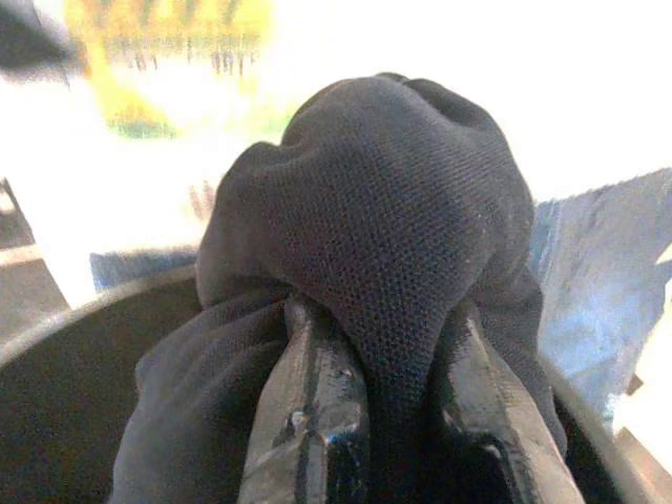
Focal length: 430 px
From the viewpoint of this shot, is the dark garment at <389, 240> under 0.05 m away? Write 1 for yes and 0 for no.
0
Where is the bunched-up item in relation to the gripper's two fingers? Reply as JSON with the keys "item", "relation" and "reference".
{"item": "bunched-up item", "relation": "held between", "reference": "the gripper's two fingers"}
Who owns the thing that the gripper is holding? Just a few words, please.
Can't tell from the photo.
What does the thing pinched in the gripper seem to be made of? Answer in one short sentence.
It seems to be made of a dark fabric with a fine textured weave.
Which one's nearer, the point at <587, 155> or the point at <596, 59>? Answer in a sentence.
Between the point at <587, 155> and the point at <596, 59>, the lens is nearest to the point at <596, 59>.
